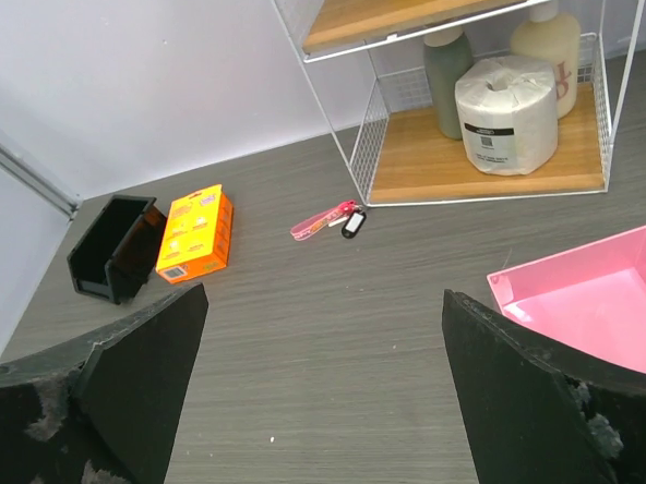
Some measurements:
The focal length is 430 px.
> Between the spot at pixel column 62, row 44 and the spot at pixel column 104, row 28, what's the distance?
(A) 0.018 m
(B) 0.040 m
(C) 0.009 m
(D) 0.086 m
D
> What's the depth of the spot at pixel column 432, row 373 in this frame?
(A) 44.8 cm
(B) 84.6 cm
A
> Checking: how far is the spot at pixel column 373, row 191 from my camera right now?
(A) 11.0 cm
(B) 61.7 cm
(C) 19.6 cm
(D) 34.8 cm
B
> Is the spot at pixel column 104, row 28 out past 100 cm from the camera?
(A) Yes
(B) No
B
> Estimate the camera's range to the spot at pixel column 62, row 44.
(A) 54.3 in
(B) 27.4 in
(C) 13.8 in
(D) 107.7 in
B
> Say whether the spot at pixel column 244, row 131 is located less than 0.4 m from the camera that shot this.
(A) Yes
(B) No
B
